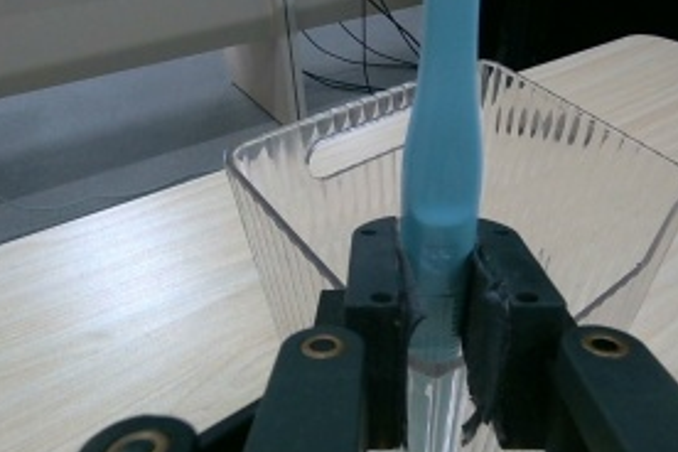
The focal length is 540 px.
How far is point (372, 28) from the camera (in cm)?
177.4
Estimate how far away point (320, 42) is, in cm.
181.1
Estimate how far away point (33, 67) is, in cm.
127.7
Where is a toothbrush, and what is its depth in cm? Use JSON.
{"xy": [443, 136], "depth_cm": 8.2}
